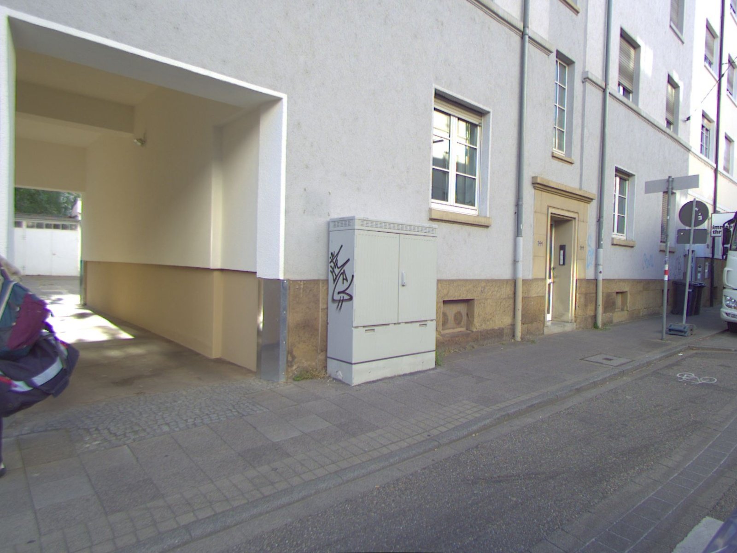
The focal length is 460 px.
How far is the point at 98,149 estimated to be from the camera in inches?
454

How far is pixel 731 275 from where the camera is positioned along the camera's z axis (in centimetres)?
1040

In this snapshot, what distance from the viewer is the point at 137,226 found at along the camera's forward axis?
900 centimetres

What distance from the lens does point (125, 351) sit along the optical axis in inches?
259

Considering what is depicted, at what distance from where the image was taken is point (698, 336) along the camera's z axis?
9194 mm

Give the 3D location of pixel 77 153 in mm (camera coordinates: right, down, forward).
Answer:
(-7827, -3205, 12723)

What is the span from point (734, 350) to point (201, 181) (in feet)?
31.8

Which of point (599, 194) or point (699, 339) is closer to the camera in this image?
point (699, 339)

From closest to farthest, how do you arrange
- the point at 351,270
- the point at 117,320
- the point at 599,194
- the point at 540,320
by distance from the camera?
1. the point at 351,270
2. the point at 540,320
3. the point at 117,320
4. the point at 599,194

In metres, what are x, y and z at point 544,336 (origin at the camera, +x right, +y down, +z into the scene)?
(3.34, 1.10, 8.52)

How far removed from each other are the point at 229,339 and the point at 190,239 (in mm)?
1634

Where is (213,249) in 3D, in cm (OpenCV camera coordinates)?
(-209, -36, 633)

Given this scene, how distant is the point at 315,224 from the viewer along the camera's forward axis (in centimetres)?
543

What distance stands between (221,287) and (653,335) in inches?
330

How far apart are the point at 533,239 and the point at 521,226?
25.0 inches

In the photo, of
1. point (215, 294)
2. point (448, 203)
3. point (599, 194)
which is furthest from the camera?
point (599, 194)

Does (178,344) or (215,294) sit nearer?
(215,294)

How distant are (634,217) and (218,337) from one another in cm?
1112

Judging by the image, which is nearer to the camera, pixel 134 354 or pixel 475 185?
pixel 134 354

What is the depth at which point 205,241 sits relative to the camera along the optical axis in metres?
6.45

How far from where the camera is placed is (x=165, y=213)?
7.77m

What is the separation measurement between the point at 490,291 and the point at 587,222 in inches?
155

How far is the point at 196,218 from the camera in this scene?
22.0ft
